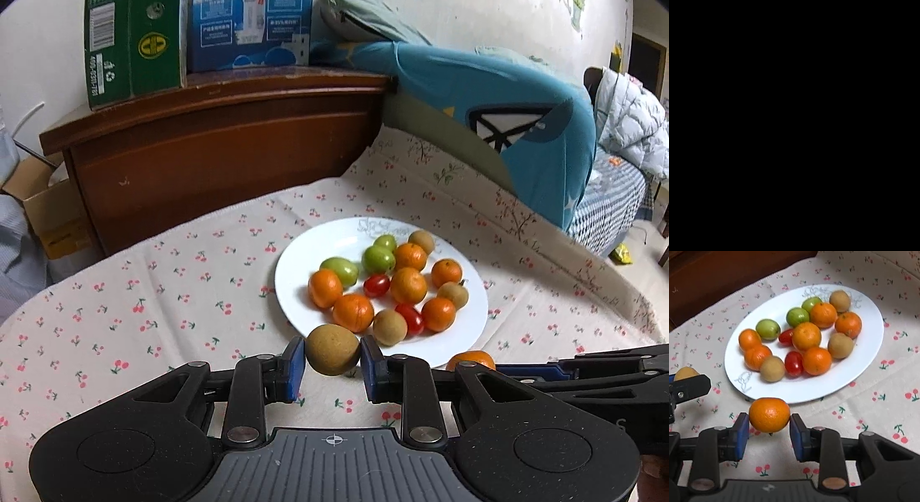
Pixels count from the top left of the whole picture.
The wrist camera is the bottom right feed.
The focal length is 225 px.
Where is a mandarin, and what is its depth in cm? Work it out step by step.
Location: (769, 415)
Edge pixels: (769, 397), (769, 433)
Size in the image = 433 - 397 = 36 px
True size: about 2.4 cm
Depth = focal length * true size / size in the image = 225 * 2.4 / 36 = 15.0 cm
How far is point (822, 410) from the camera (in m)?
0.204
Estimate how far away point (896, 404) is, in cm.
17.5
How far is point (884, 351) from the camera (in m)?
0.217
